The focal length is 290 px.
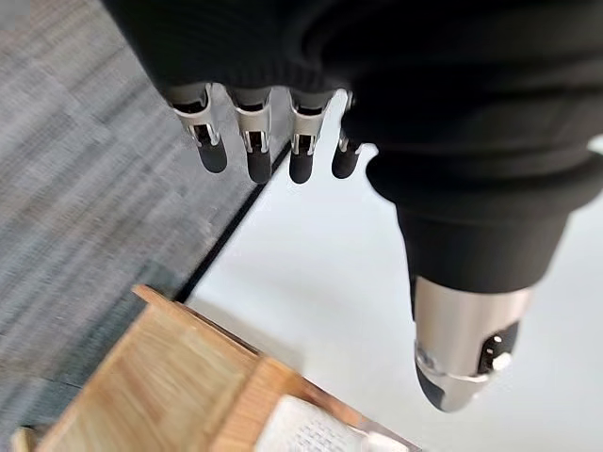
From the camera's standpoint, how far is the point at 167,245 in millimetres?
641

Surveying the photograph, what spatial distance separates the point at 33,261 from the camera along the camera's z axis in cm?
46.9

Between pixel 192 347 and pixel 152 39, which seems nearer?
pixel 152 39

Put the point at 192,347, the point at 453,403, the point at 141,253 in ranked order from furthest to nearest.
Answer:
the point at 141,253 > the point at 192,347 > the point at 453,403

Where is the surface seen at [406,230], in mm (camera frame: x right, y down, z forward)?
(25, -3, 74)

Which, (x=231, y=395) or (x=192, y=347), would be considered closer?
(x=231, y=395)

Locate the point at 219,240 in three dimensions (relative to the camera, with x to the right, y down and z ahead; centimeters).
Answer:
(-22.5, -0.6, 74.5)

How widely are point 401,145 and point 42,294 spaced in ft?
2.089

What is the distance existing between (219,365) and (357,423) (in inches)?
7.84

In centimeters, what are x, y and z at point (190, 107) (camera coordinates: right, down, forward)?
(-4.8, -5.6, 12.2)

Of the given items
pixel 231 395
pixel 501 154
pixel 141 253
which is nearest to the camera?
pixel 501 154

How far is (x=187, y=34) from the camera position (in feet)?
0.213

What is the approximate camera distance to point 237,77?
74 mm

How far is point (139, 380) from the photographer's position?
1.478ft

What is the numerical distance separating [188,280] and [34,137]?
0.384 meters

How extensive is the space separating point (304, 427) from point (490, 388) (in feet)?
0.769

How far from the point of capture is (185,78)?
78 mm

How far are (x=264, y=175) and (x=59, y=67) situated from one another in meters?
0.483

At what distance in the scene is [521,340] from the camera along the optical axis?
372 mm

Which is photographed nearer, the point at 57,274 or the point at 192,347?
the point at 192,347

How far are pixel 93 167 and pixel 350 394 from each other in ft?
1.808

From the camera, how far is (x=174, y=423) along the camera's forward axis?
1.252ft

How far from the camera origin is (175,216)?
2.102ft
